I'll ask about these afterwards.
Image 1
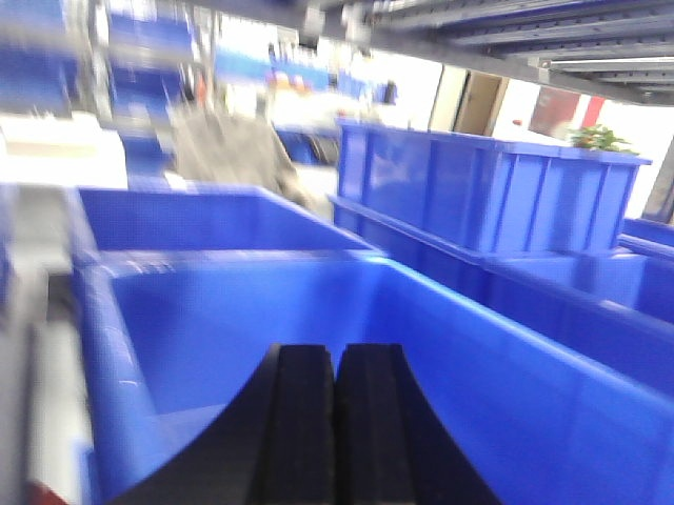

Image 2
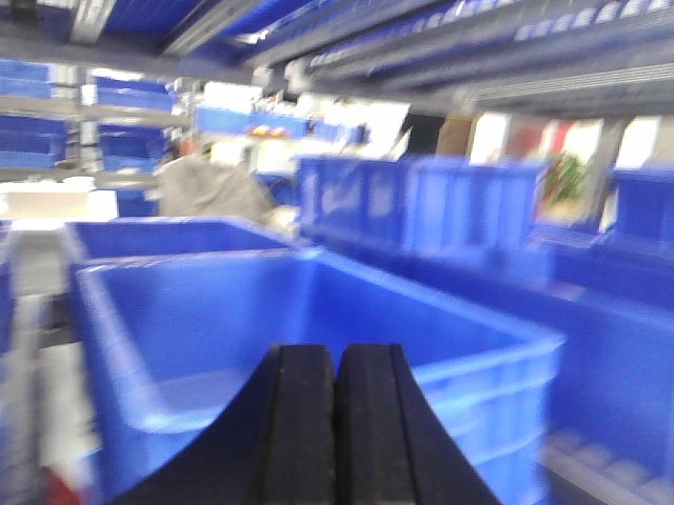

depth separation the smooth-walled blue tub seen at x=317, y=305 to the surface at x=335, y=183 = 12.6 in
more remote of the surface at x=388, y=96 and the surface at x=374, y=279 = The surface at x=388, y=96
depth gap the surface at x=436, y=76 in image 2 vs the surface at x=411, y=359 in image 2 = 19.5 in
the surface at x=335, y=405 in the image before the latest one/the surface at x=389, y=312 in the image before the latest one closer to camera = The surface at x=335, y=405 in the image before the latest one
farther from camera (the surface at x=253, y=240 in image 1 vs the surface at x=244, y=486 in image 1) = The surface at x=253, y=240 in image 1
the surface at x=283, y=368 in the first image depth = 4.1 in
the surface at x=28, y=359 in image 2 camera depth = 29.4 in
